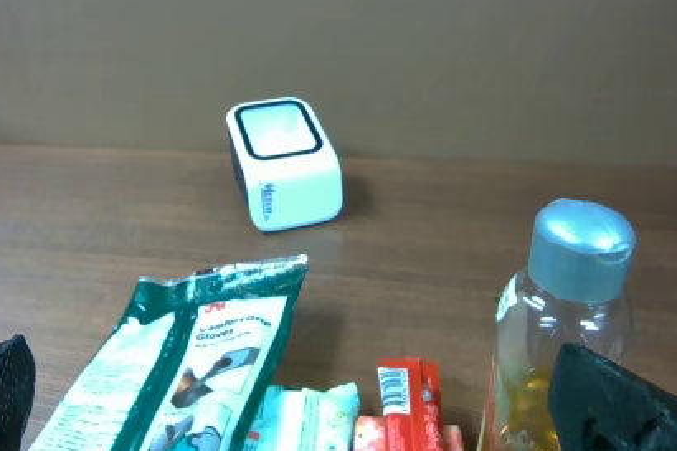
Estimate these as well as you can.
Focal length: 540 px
Operator: Please state the horizontal and vertical adjustment that aligns the gripper's axis with the small barcode. [cm]
Robot: Right 5.2 centimeters; down 14.9 centimeters
Operator: How deep is the packet located at x=156, y=410 relative to the fingertips, in the gripper's pointing direction in cm?
Robot: 13.9 centimeters
Operator: Determine if the end effector, advanced 28 centimeters along its pointing direction, would still be short of the small barcode.
Robot: Nope
